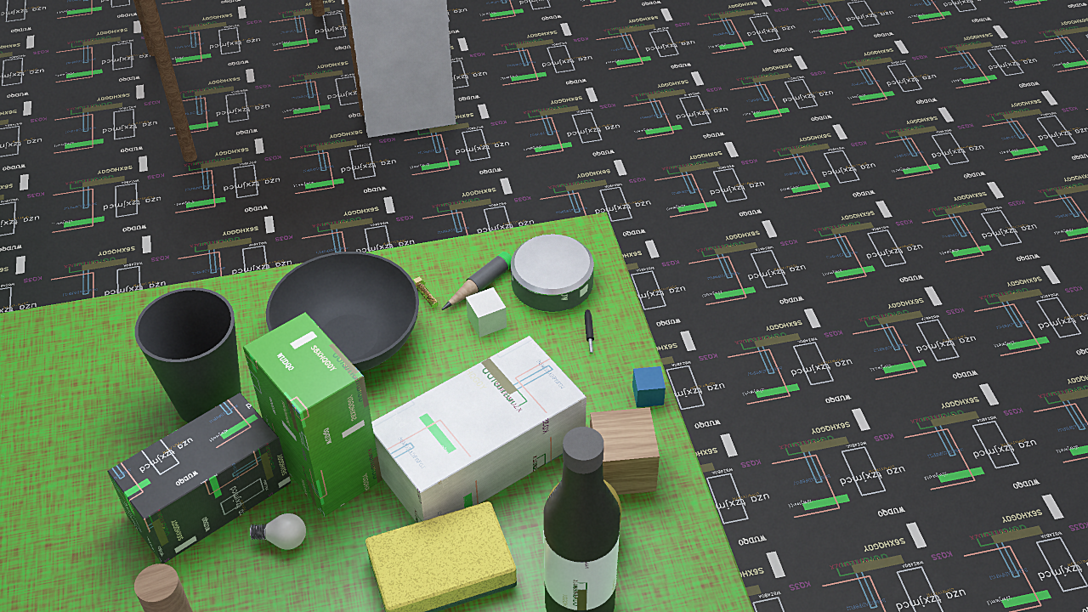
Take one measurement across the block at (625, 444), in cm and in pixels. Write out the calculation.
Actual size ≈ 7.6 cm
Edge pixels: (619, 410), (634, 492)
Size in pixels = √((634 - 619)² + (492 - 410)²) = 83 px
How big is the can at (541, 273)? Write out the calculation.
Actual size ≈ 8.3 cm
Edge pixels: (511, 273), (592, 273)
Size in pixels = 592 - 511 = 81 px
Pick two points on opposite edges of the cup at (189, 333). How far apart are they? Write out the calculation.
Actual size ≈ 11.3 cm
Edge pixels: (166, 293), (227, 399)
Size in pixels = √((227 - 166)² + (399 - 293)²) = 122 px
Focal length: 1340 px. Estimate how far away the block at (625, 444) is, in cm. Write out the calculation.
Depth = focal length · actual size / size in pixels = 1340 · 7.6 / 83 = 122.7 cm
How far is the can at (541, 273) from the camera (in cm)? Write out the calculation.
Depth = focal length · actual size / size in pixels = 1340 · 8.3 / 81 = 137.3 cm
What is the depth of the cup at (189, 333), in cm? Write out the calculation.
Depth = focal length · actual size / size in pixels = 1340 · 11.3 / 122 = 124.1 cm
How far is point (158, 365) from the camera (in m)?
1.195
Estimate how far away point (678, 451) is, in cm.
125.2
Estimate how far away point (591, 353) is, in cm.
132.7
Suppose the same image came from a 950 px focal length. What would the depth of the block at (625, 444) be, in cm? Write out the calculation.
Depth = focal length · actual size / size in pixels = 950 · 7.6 / 83 = 87.0 cm
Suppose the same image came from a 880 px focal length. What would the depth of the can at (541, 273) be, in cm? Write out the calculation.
Depth = focal length · actual size / size in pixels = 880 · 8.3 / 81 = 90.2 cm
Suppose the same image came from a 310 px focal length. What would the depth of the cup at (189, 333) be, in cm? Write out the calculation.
Depth = focal length · actual size / size in pixels = 310 · 11.3 / 122 = 28.7 cm
